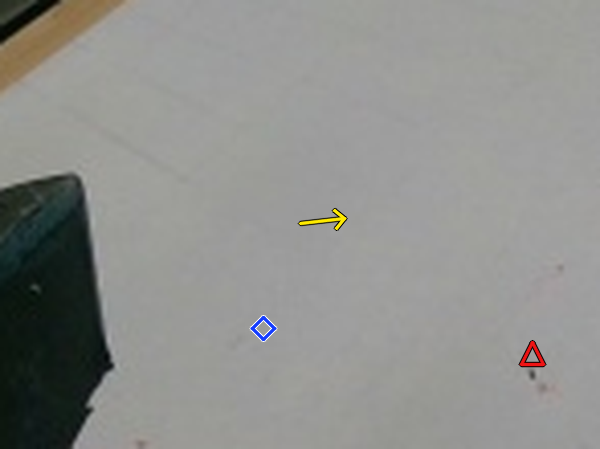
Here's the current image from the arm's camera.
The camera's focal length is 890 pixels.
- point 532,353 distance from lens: 0.214 m
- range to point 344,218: 0.277 m
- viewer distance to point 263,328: 0.256 m
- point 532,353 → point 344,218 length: 0.083 m
